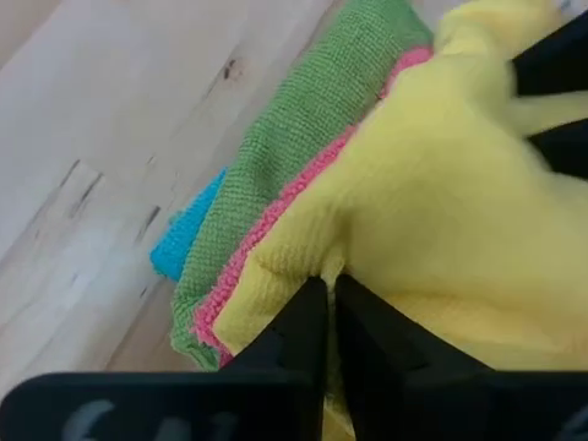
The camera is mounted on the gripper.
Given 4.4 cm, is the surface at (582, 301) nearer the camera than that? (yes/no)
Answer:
No
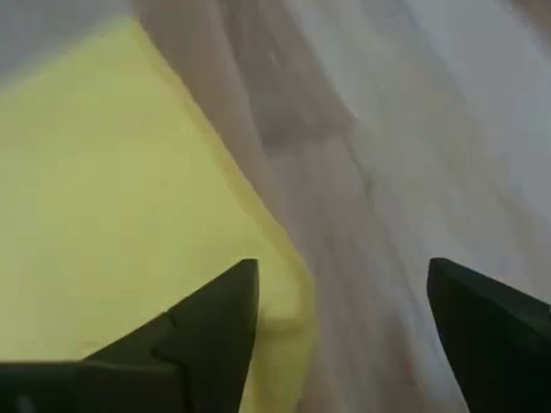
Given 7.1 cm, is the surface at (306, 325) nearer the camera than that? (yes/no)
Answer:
No
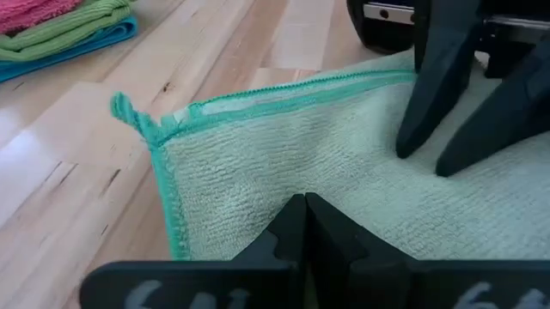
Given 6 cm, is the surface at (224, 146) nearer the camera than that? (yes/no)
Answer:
No
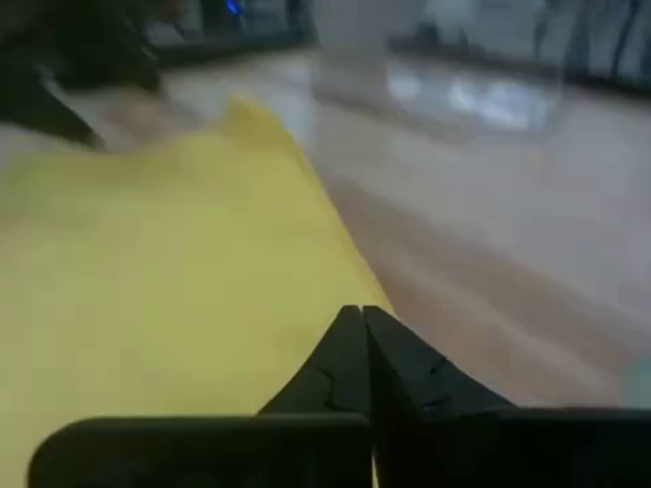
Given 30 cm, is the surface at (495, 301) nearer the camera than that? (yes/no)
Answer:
Yes
